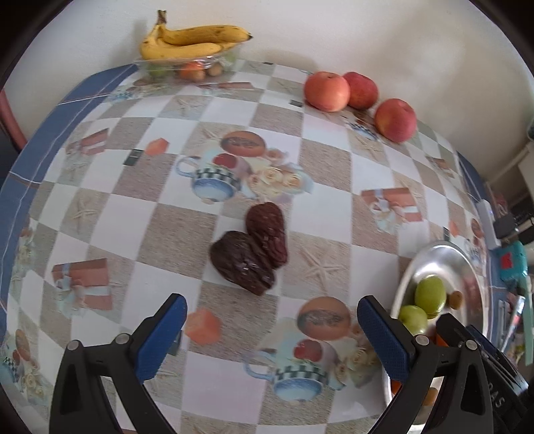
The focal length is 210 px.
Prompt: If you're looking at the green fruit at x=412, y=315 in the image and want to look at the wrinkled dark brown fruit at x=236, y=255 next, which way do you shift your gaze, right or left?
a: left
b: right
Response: a

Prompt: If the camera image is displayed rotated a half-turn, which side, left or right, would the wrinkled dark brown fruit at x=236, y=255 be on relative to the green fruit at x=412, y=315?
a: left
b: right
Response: b

